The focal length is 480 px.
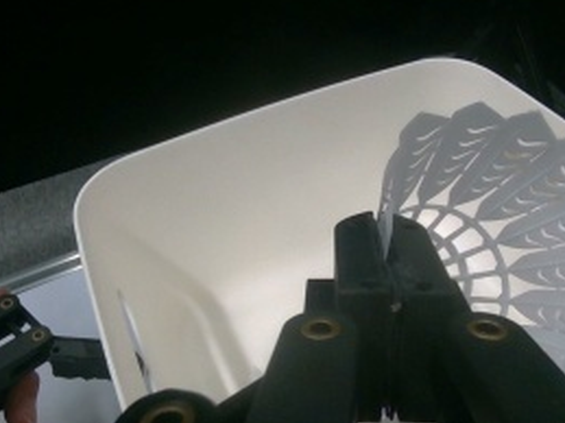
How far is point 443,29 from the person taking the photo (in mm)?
1467

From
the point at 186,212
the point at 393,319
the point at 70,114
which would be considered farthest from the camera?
the point at 70,114

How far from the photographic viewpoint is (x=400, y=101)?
0.321m

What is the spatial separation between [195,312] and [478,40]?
1.319 meters

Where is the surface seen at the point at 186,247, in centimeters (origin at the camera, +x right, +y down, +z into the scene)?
(-6.3, 2.4, 32.4)

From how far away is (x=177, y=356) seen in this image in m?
0.311

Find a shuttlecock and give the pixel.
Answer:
(522, 230)

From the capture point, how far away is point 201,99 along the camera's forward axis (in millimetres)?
1332

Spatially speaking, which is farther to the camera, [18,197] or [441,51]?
[441,51]

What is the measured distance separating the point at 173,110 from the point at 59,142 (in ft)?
0.955

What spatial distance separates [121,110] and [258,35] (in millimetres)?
402

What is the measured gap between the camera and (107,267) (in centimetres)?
25.3

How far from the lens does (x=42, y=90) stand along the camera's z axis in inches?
45.33

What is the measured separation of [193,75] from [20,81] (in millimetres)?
387

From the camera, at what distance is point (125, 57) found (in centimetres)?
117.6

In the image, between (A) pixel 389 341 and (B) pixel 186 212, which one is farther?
(B) pixel 186 212

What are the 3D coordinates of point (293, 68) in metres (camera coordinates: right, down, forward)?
(0.035, -0.409, 1.378)

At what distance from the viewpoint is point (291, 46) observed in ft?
4.358
